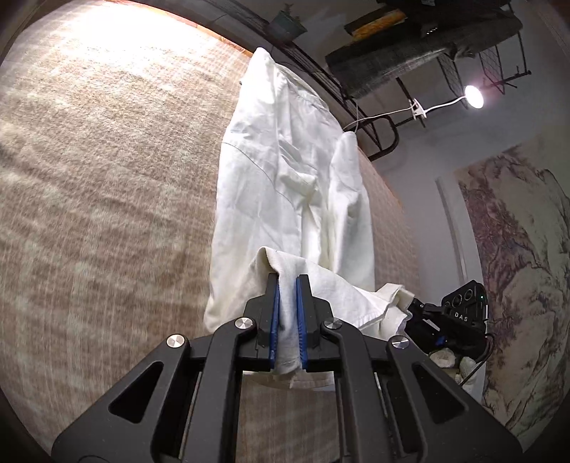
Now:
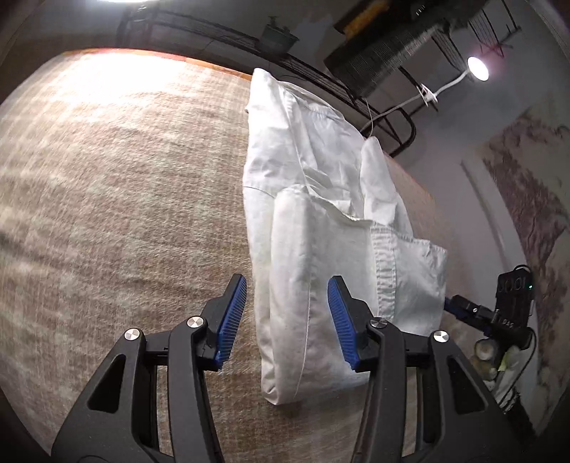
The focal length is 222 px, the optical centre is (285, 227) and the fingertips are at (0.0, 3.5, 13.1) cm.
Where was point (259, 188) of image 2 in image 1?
[236, 146]
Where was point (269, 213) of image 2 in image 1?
[240, 167]
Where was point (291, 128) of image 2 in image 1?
[276, 104]
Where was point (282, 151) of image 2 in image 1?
[263, 121]
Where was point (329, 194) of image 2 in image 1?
[297, 167]
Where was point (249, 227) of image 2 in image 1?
[220, 175]
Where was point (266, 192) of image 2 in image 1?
[241, 150]
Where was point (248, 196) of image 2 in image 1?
[225, 150]
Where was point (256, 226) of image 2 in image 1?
[226, 175]
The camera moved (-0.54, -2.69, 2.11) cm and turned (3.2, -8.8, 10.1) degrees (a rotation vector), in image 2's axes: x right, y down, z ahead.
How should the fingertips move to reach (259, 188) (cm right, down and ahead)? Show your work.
Same point in image 1: (236, 146)
Lens distortion: too large to triangulate
Depth ≈ 18.7 cm
Right of the camera = (x - centre x) * depth / focal length = (259 - 285) * 18.7 / 222 = -2.2 cm
Down from the camera = (y - centre y) * depth / focal length = (188 - 227) * 18.7 / 222 = -3.3 cm
Offset = (right, down, depth) - fingertips = (-2.2, -3.3, 18.7) - (0.0, 3.5, 13.1) = (-2.2, -6.8, 5.6) cm
Between the fingers? no
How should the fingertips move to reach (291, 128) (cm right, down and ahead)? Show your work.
Same point in image 1: (276, 104)
Lens distortion: too large to triangulate
Depth ≈ 24.2 cm
Right of the camera ≈ 0.6 cm
Down from the camera ≈ -11.6 cm
Offset = (right, down, depth) - fingertips = (0.6, -11.6, 24.2) - (0.0, 3.5, 13.1) = (0.6, -15.1, 11.1) cm
Between the fingers? no
